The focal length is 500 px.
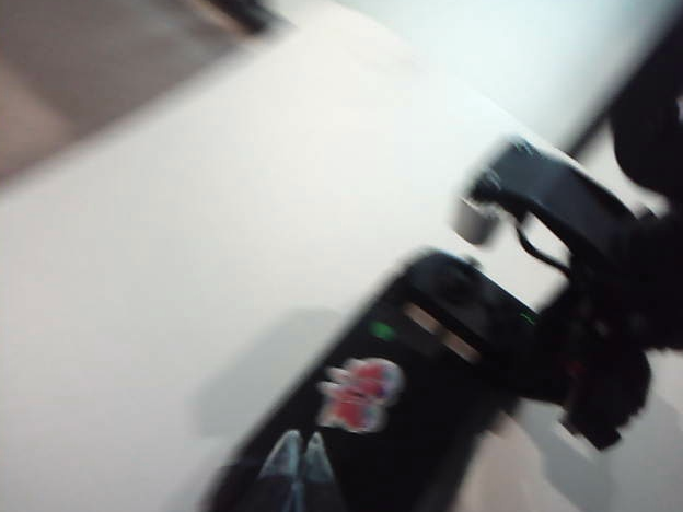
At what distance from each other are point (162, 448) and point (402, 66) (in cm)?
38.1

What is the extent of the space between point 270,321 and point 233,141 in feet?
0.468

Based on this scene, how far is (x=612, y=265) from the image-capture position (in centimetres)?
22.3

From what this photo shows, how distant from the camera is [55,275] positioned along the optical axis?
0.271 metres

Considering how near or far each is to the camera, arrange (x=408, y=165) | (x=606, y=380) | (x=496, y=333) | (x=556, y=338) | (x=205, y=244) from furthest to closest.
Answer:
(x=408, y=165)
(x=205, y=244)
(x=496, y=333)
(x=556, y=338)
(x=606, y=380)

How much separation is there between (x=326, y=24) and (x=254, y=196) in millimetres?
225

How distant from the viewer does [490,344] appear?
0.277 metres

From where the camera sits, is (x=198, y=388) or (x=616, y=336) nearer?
(x=616, y=336)

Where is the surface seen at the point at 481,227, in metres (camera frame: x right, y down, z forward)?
(0.068, -0.014, 0.240)

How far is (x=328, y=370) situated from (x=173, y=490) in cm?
9.1

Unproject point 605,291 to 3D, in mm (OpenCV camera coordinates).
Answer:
(122, 16, 229)

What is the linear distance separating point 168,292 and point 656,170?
0.818 ft

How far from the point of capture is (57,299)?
0.867 ft

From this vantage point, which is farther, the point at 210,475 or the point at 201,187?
the point at 201,187

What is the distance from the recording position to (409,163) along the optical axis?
1.315ft

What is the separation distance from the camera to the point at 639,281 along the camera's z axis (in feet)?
0.720

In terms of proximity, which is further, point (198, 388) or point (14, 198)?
point (14, 198)

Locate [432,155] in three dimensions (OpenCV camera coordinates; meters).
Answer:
(0.076, -0.084, 0.413)

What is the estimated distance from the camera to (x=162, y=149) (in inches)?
13.32

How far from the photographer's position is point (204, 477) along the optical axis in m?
0.241

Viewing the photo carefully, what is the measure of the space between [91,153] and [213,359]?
0.158 m

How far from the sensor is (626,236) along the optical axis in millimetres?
226

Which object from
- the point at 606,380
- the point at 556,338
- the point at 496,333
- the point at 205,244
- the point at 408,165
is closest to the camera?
the point at 606,380
